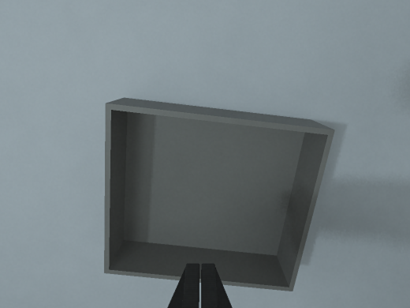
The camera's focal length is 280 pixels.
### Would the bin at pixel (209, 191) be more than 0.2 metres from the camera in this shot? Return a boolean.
true

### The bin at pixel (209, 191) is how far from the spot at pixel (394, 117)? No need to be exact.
20 centimetres

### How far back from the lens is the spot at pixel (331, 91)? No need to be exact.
27 centimetres

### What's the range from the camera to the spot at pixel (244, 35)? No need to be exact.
26 centimetres

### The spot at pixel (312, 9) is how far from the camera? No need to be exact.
25 centimetres

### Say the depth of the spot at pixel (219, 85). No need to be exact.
27 centimetres

